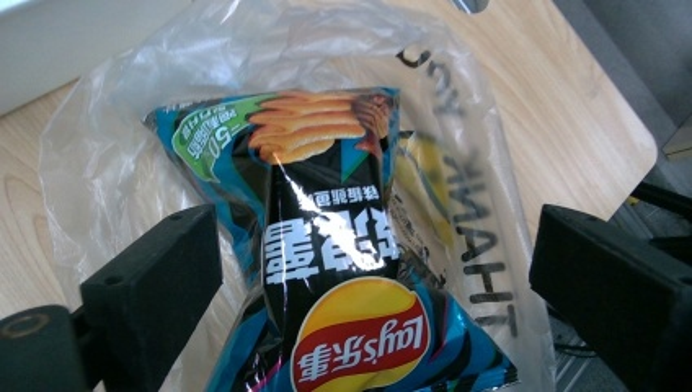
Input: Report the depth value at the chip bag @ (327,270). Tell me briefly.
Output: Around 13.8 cm.
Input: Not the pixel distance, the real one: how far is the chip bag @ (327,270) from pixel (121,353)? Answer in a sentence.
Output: My estimate is 8.3 cm.
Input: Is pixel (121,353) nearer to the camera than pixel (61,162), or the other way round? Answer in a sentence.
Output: It looks like pixel (121,353) is nearer.
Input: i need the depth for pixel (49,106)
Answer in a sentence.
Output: The camera is 21.7 cm from pixel (49,106).
